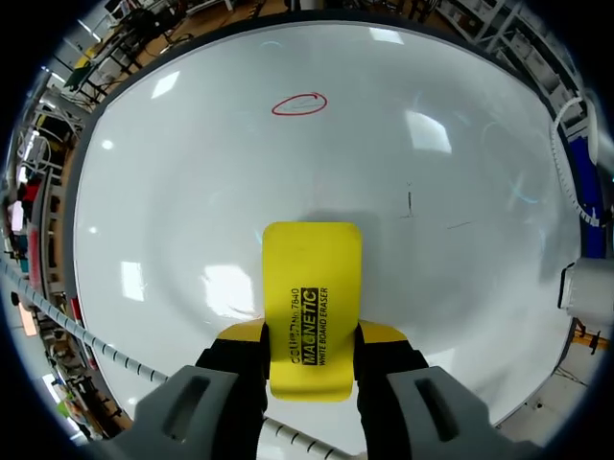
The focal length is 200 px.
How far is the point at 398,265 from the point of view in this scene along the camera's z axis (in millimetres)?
121

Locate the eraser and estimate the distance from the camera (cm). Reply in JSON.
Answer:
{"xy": [309, 307], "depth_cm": 8.8}

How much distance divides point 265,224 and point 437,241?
11.7 cm

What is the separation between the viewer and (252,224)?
5.02 inches

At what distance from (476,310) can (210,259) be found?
0.21 meters

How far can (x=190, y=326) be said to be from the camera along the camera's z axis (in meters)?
0.13

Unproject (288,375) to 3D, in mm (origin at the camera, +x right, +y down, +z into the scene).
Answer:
(-12, 73, 86)

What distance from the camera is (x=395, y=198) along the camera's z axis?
0.12 meters

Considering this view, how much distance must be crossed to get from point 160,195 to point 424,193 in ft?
0.68

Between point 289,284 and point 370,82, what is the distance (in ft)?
0.55

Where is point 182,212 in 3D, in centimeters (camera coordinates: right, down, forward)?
(-9.9, -1.7, 13.1)

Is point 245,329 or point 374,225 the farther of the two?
point 374,225

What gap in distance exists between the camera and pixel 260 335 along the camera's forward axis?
79 millimetres

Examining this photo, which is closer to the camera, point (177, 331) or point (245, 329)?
point (245, 329)

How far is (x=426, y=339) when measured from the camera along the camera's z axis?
11.6cm

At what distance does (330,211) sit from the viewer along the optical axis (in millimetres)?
125

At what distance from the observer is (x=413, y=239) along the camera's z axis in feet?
0.40
